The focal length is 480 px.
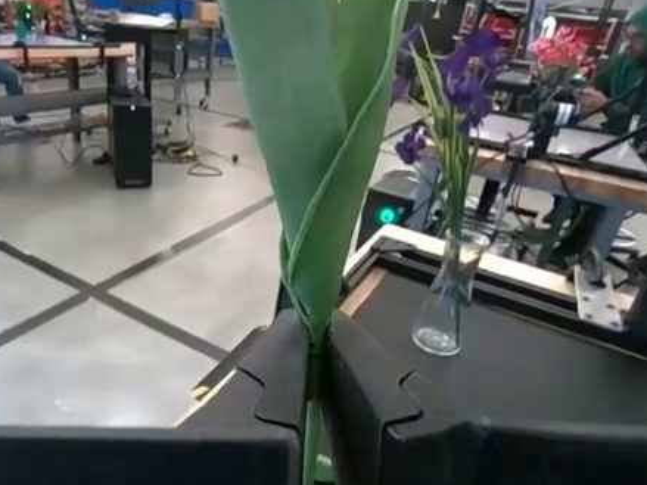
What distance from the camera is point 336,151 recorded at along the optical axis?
0.299ft

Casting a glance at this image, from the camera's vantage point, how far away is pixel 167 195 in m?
3.355

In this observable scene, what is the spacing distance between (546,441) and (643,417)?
0.613 m

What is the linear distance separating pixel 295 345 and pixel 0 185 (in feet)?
12.482

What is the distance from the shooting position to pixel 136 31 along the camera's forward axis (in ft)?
12.884

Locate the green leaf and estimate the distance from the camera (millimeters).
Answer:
[308, 299], 97 millimeters

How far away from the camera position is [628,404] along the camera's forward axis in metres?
0.548

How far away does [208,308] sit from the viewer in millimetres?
2158

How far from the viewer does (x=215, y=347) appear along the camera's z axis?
1.924 m

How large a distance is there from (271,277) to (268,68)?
2.431 meters

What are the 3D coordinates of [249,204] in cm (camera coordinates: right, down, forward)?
(-53.3, -27.1, 337.2)

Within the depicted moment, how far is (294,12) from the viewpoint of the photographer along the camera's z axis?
8.4cm

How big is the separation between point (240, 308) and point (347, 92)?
2167 millimetres

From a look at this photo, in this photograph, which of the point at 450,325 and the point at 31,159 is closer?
the point at 450,325

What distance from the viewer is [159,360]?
1.796 metres

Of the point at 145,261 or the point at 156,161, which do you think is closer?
the point at 145,261

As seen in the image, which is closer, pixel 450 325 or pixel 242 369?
pixel 242 369

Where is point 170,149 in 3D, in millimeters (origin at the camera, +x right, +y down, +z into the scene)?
(-1350, -813, 4080)
